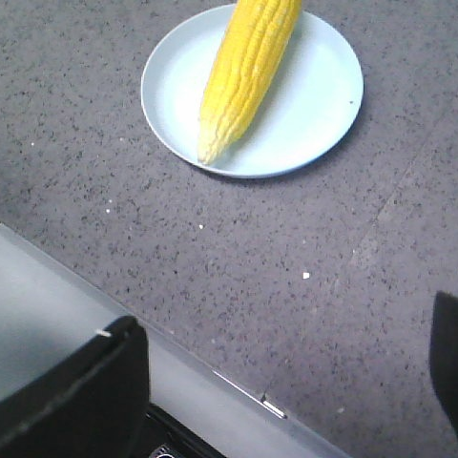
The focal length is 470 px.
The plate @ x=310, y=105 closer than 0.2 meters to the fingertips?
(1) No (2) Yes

(1)

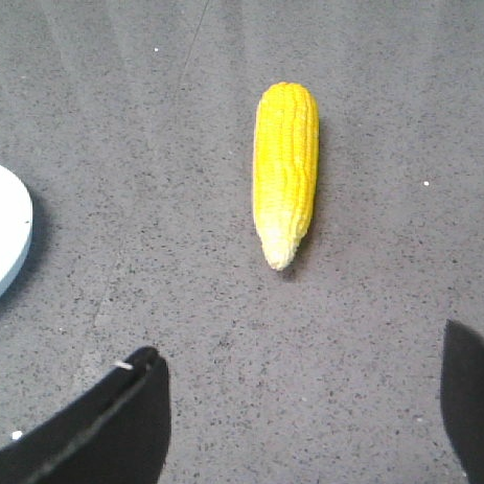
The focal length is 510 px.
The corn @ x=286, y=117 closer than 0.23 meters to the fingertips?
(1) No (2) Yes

(1)

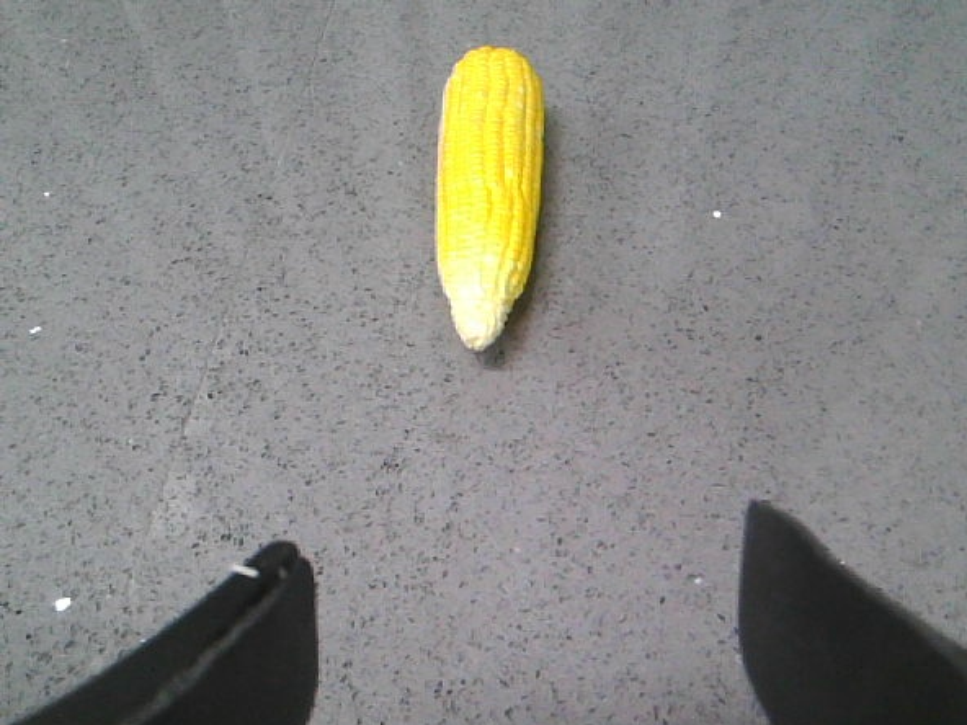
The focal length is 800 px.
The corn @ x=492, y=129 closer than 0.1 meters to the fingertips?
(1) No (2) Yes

(1)

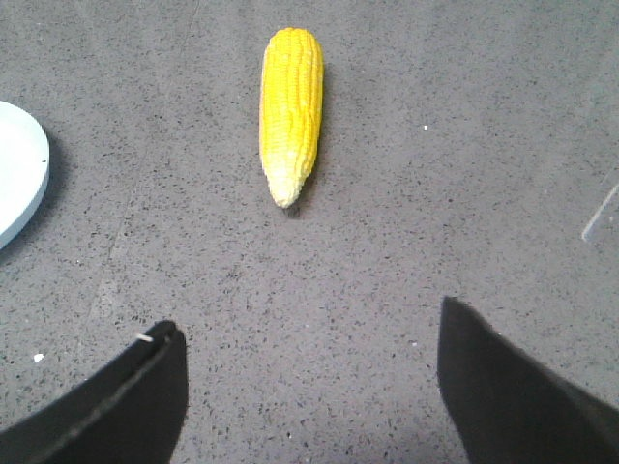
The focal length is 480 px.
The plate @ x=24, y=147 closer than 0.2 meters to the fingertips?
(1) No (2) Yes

(1)

